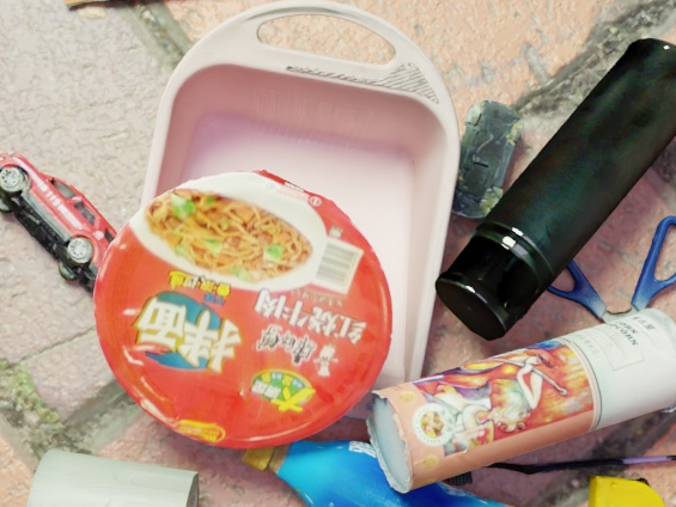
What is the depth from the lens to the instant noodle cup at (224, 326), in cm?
72.7
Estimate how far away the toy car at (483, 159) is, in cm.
81.0
